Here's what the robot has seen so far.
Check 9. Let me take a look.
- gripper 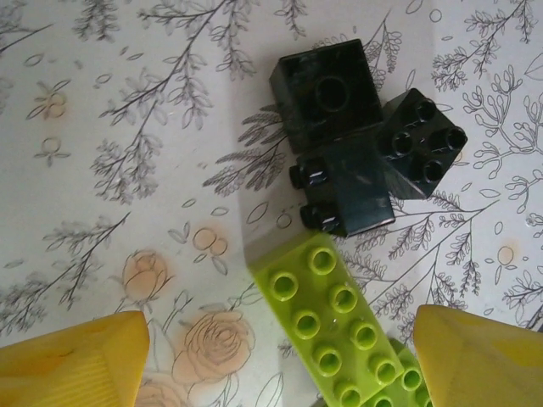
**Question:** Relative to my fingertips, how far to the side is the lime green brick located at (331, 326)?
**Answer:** right: 1.8 cm

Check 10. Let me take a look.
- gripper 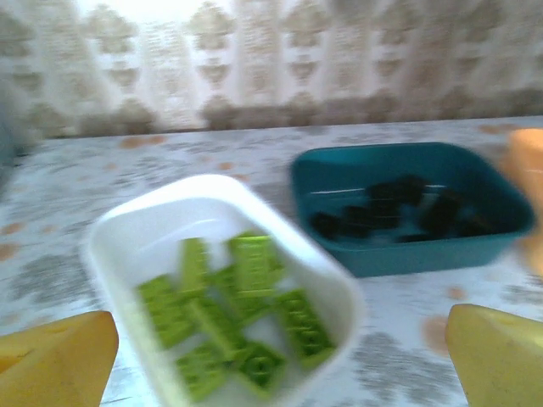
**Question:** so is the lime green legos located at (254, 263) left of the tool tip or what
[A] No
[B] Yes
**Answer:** [B]

